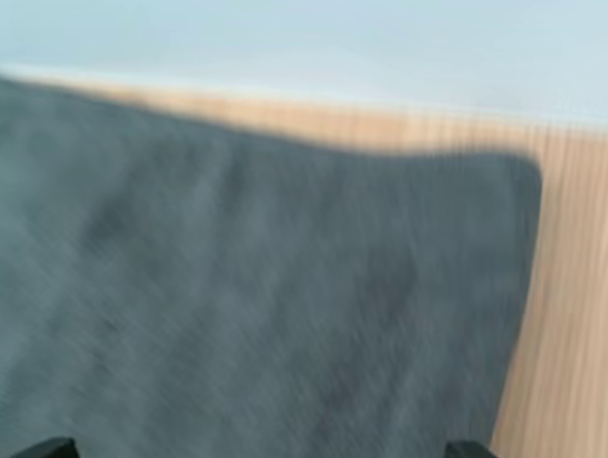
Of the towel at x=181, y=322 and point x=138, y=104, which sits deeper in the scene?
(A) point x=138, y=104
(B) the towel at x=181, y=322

A

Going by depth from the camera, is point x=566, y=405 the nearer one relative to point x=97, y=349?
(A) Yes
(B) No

A

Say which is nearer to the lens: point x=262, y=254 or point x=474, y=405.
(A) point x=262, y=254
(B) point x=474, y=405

B

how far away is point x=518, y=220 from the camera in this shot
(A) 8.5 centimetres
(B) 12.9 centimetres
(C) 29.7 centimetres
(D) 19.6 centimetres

D

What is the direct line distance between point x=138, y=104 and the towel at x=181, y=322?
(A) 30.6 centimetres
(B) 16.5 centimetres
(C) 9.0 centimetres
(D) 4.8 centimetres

C

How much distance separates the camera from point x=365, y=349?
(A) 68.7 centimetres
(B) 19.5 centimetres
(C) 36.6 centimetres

B

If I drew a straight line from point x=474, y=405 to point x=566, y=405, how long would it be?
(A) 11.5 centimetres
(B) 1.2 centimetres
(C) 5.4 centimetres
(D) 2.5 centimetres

D

